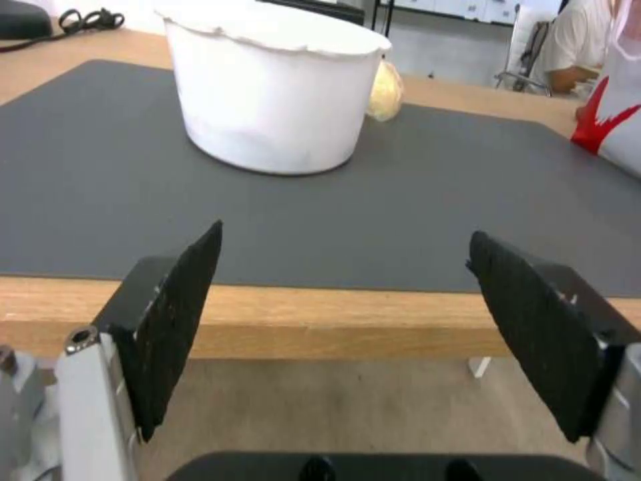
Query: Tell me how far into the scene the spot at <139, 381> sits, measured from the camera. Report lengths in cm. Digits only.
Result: 7.8
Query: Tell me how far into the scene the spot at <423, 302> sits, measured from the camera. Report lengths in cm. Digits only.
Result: 22.6
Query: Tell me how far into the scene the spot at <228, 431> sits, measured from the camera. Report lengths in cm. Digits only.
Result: 96.2
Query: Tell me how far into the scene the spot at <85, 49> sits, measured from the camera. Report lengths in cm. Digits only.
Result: 52.1
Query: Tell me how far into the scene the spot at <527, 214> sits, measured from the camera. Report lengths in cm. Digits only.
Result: 33.9
